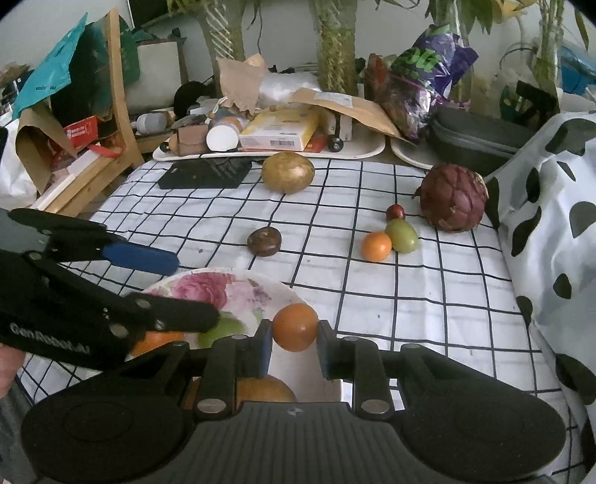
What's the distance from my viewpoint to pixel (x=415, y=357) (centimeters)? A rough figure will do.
8 cm
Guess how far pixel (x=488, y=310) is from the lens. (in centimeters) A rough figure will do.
21 cm
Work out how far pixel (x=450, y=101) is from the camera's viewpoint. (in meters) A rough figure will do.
0.39 m
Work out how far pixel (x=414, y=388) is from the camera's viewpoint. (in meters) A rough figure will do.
0.06 m
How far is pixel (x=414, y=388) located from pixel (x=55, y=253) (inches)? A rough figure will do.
8 in
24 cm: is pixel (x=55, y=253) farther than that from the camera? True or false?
false
